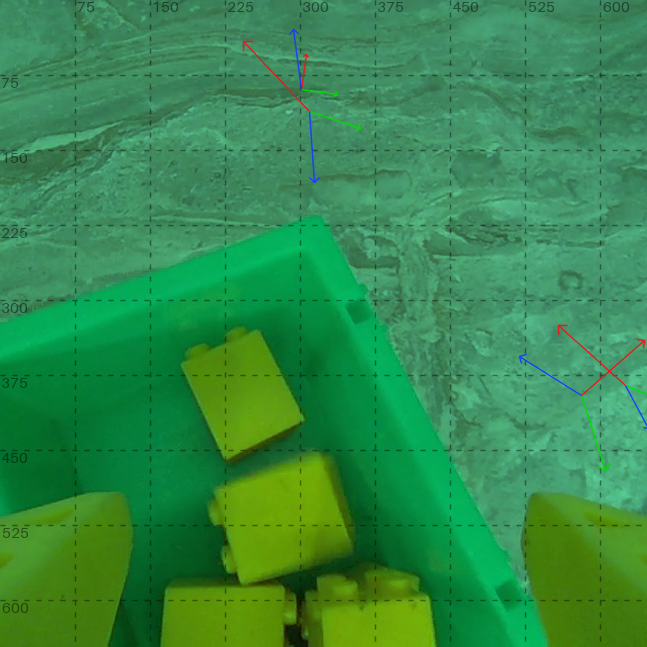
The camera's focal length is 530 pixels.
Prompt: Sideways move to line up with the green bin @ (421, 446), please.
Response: 2.7 cm right

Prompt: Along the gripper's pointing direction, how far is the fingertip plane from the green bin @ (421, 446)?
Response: roughly 5.3 cm

